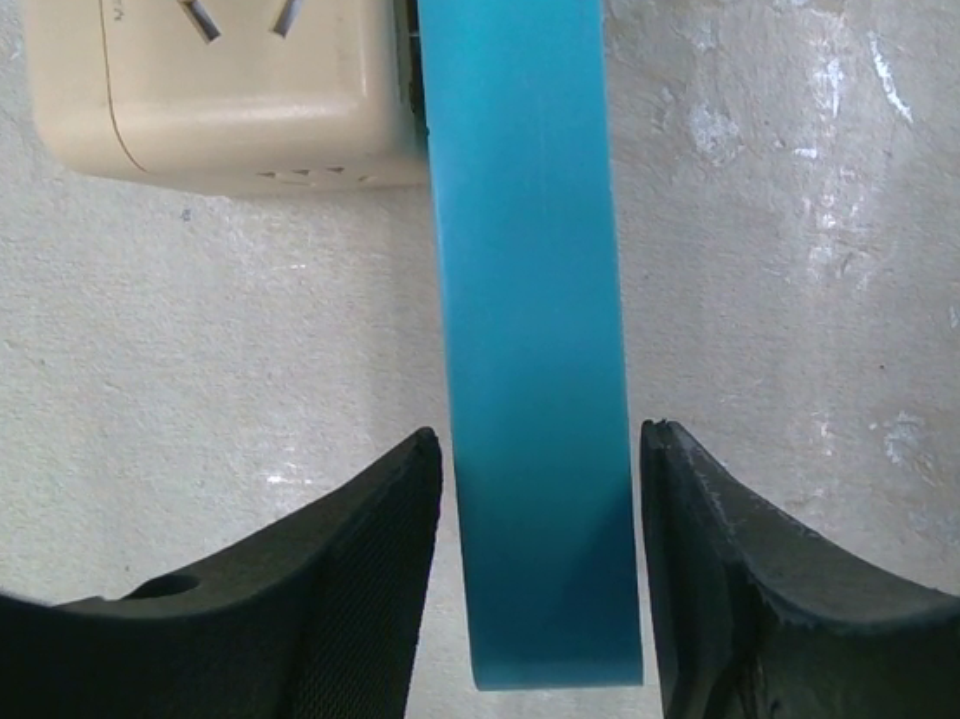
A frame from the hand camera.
> Give the along-axis distance from the fingertip plane to the white plug.
Options: 2.4 cm | 1.2 cm | 4.9 cm | 10.2 cm
2.4 cm
> The white plug, relative to the gripper: left side or right side?
Options: left | right
left
